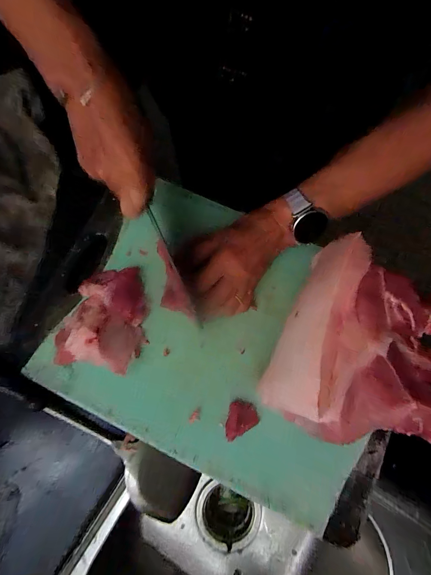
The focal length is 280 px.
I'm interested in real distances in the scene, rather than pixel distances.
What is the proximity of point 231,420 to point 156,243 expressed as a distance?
23.1 centimetres

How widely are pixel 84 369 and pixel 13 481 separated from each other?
0.450 feet

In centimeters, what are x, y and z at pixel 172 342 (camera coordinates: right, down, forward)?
(-5.2, 6.7, 34.1)

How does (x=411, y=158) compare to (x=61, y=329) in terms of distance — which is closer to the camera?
(x=411, y=158)

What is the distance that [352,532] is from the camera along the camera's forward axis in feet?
0.933

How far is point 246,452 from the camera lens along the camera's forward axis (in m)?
0.306

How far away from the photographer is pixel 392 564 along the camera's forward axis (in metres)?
0.320

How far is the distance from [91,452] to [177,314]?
191 mm

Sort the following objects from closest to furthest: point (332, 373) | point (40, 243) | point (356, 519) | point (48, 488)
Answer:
point (332, 373)
point (356, 519)
point (48, 488)
point (40, 243)

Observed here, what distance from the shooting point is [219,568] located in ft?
1.501

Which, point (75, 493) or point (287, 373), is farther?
point (75, 493)

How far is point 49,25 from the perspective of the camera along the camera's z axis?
0.218 meters

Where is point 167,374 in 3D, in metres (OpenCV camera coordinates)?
(-0.057, 0.102, 0.331)

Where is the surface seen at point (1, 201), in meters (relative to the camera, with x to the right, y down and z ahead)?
(-0.286, -0.115, 0.375)

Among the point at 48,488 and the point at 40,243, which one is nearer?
the point at 48,488

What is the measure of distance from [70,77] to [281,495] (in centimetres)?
44.0

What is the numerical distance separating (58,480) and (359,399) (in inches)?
13.34

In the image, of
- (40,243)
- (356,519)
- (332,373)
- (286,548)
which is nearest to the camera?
(332,373)

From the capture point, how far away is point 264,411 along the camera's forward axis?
31.6cm

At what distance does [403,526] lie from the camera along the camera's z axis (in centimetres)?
33.6

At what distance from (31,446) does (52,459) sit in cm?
2.8

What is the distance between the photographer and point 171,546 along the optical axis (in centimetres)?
47.2

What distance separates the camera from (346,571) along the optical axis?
1.182 feet
